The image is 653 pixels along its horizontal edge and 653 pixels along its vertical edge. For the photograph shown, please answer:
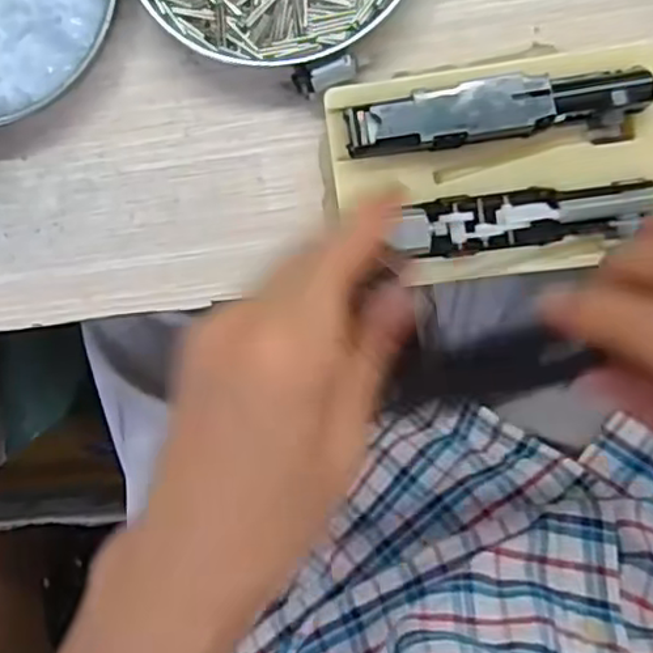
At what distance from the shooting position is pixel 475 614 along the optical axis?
0.392 m

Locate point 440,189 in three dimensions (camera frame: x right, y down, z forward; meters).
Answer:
(0.047, -0.060, 0.344)

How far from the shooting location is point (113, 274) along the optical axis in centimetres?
36.7

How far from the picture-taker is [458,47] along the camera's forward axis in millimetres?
358

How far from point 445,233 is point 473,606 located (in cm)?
17.0

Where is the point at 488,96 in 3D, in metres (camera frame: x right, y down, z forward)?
(0.065, -0.095, 0.324)

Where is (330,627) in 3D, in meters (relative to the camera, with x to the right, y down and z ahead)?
(-0.002, 0.143, 0.423)

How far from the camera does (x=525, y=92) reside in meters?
0.325

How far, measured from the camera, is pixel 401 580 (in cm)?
43.1

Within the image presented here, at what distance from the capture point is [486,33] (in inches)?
14.05

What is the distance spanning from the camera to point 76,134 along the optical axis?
35.7 centimetres

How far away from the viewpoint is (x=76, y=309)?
1.210ft

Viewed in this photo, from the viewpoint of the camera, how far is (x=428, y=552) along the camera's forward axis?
1.433 feet
